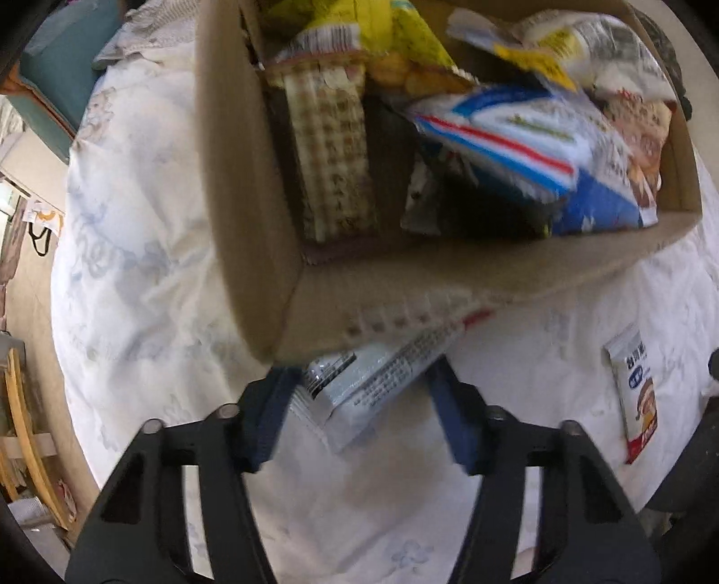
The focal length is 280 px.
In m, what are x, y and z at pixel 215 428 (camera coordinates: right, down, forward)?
(-0.042, 0.041, 0.064)

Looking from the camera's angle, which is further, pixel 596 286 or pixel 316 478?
pixel 596 286

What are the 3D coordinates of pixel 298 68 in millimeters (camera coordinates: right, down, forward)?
(-23, -80, 75)

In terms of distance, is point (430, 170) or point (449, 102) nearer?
point (449, 102)

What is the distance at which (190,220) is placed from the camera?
0.421 ft

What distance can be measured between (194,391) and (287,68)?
0.142 meters

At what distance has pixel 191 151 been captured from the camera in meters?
0.144

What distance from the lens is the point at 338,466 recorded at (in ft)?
0.337

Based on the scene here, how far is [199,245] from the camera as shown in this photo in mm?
125

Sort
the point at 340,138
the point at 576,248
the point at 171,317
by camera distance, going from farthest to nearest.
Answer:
1. the point at 171,317
2. the point at 340,138
3. the point at 576,248

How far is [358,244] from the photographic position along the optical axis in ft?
0.409

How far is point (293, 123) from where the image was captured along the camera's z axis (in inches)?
3.38

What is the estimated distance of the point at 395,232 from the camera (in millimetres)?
126

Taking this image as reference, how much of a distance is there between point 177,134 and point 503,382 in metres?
0.263

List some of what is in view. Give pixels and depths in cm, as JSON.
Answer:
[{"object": "cardboard box", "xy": [242, 179], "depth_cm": 4.1}, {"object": "silver-white snack packet", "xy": [372, 382], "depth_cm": 9.8}, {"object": "white flowered bedspread", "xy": [134, 269], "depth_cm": 12.0}]

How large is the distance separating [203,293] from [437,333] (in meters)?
0.108

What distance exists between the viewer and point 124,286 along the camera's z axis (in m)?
0.116

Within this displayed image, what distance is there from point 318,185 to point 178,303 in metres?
0.090
